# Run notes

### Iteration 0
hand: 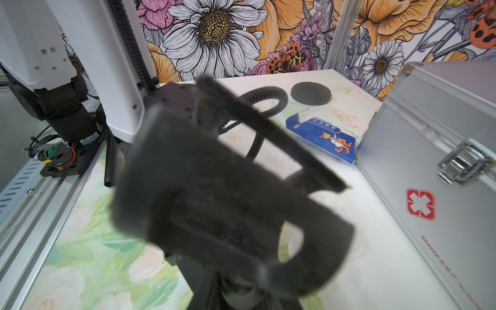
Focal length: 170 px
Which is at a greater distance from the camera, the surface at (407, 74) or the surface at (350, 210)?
It's the surface at (350, 210).
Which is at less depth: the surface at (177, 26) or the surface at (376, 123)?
The closer one is the surface at (376, 123).

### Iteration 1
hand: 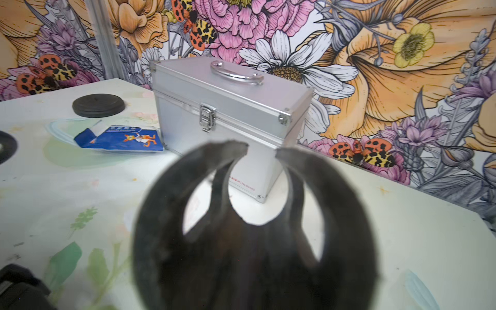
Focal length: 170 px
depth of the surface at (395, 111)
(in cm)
Looks like 39.1 centimetres.

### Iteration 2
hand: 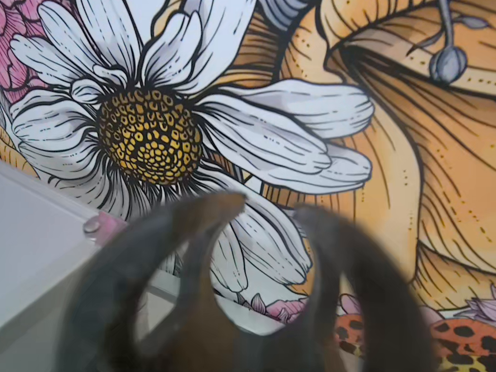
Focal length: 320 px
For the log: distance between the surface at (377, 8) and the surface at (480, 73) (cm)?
Close to 5.7 centimetres.
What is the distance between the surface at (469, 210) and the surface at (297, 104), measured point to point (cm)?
It's about 11.6 centimetres.

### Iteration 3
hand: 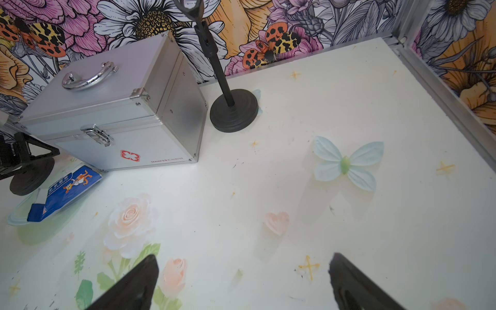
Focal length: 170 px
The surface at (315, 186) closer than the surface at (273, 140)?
yes
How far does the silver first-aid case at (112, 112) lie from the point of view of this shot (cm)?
It's about 25.3 centimetres away.
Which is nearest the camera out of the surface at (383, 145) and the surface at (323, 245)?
The surface at (323, 245) is closest.
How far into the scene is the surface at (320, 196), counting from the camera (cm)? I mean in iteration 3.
Looks like 26.7 centimetres.
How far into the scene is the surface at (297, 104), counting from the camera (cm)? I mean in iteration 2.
Somewhere near 19.9 centimetres.
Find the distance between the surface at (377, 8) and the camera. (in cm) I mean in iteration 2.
Approximately 16.4 centimetres.
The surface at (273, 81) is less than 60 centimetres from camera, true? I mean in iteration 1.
yes
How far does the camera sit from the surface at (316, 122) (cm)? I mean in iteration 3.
About 33.3 centimetres from the camera.
